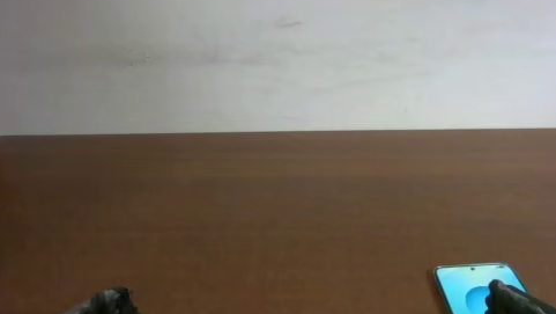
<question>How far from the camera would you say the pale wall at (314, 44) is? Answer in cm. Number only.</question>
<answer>55.8</answer>
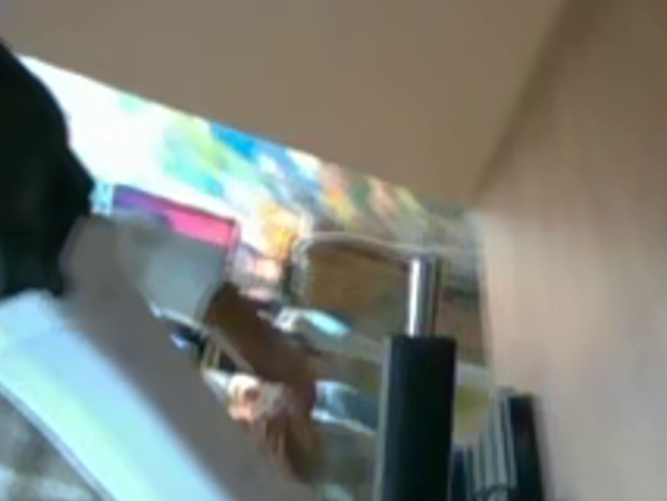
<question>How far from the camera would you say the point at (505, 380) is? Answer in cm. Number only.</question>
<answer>73.0</answer>
